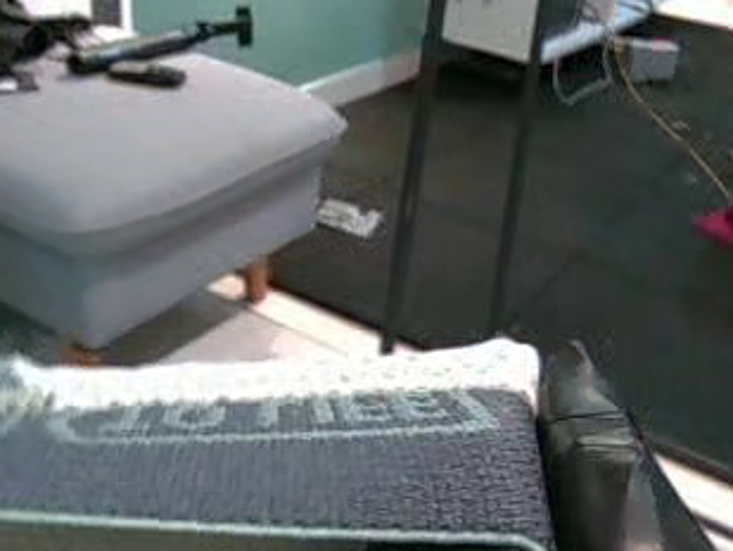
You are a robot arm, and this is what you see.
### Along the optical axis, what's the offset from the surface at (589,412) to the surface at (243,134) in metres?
1.179 m

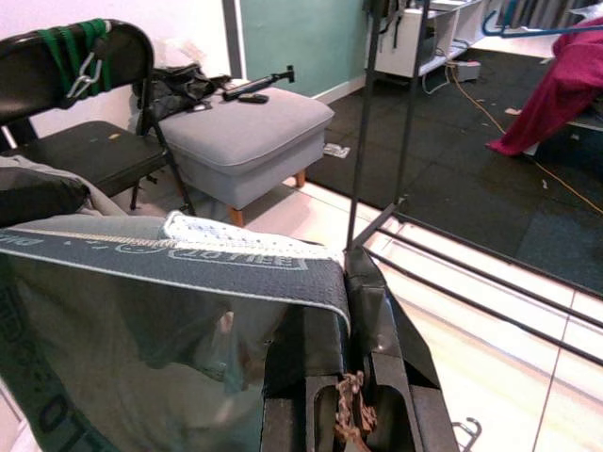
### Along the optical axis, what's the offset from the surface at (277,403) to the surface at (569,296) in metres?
1.012 m

